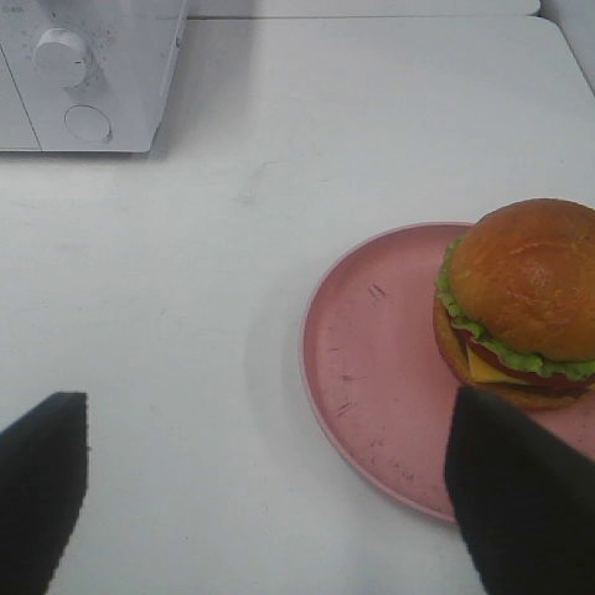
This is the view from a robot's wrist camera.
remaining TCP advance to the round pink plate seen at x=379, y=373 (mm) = 243
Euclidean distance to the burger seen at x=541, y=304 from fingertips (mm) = 239
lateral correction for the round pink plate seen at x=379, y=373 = right
